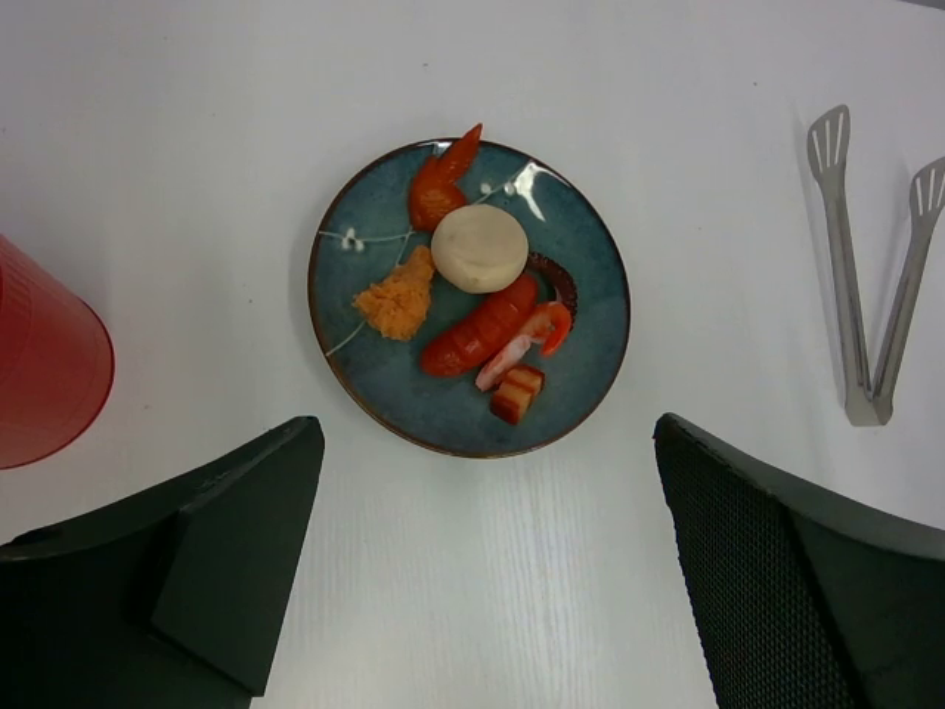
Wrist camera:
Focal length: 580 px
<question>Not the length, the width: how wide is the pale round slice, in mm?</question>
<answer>approximately 59 mm</answer>
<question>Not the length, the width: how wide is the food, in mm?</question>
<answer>approximately 59 mm</answer>
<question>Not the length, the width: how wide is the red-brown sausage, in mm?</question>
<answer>approximately 29 mm</answer>
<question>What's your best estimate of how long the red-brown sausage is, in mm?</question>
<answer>approximately 89 mm</answer>
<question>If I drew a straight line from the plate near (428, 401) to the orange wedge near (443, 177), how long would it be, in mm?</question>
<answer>approximately 144 mm</answer>
